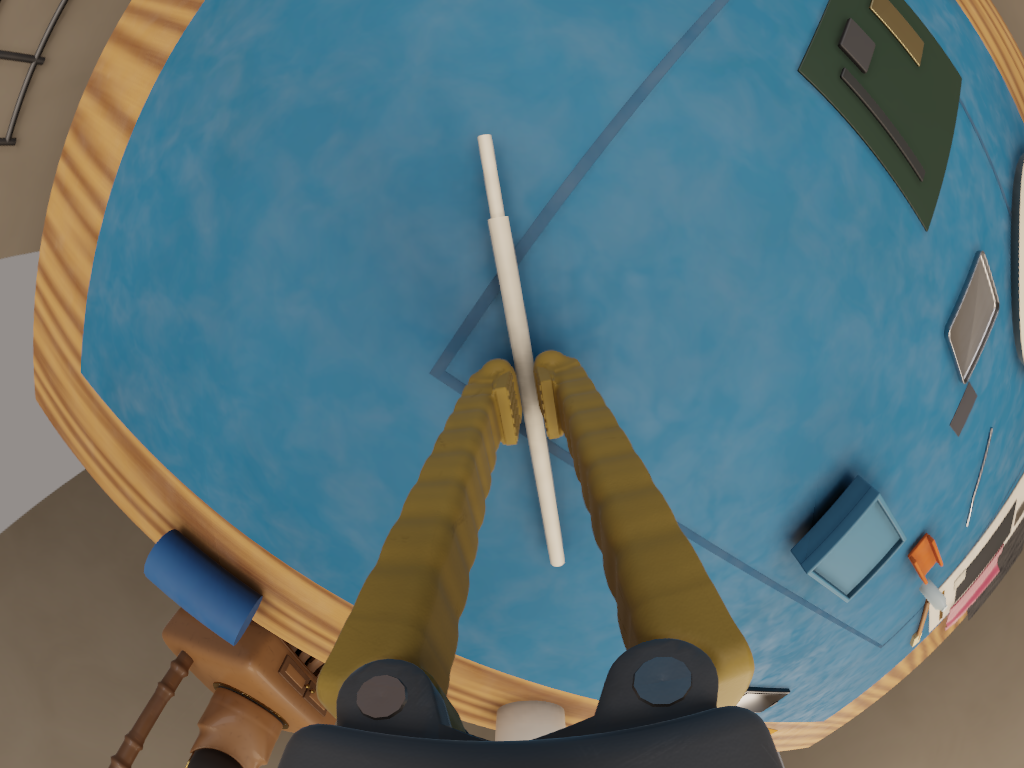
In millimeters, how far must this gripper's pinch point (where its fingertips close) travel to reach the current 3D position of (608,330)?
70

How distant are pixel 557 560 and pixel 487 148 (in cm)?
29.4

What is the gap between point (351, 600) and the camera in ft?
1.163

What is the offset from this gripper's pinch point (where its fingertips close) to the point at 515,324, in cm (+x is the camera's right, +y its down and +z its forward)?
(-0.7, -3.9, -0.5)

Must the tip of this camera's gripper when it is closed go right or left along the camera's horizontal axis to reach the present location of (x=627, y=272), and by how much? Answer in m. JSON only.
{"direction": "right", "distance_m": 0.065}

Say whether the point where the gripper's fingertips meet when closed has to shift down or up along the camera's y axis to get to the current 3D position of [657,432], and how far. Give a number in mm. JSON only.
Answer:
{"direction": "down", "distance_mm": 32}

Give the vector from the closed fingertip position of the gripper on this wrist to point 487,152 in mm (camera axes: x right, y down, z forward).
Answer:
(-23, -133, -38)

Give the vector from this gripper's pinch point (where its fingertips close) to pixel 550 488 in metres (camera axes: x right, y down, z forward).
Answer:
(0.018, 0.069, 0.036)

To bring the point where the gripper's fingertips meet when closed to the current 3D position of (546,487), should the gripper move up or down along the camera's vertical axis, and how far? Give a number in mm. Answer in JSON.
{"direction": "down", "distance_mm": 68}

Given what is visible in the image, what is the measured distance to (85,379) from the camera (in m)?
0.296

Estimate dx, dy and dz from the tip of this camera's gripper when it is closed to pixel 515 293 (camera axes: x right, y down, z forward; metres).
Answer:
(-0.007, -0.056, -0.011)

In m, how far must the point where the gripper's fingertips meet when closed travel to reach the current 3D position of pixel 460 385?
0.057

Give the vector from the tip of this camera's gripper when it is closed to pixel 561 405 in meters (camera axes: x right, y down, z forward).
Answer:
(0.014, 0.006, -0.049)

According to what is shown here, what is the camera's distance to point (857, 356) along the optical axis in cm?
25.0

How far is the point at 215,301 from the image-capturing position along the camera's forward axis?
25.5 cm

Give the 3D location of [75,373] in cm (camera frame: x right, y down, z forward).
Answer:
(-58.0, -1.4, 29.4)

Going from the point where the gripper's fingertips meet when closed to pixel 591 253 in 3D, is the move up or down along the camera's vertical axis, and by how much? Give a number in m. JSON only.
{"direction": "up", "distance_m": 0.087}

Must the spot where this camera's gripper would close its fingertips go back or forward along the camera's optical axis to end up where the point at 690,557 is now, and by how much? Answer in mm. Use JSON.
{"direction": "back", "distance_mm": 161}

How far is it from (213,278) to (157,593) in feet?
5.805

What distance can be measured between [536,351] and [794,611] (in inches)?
18.62
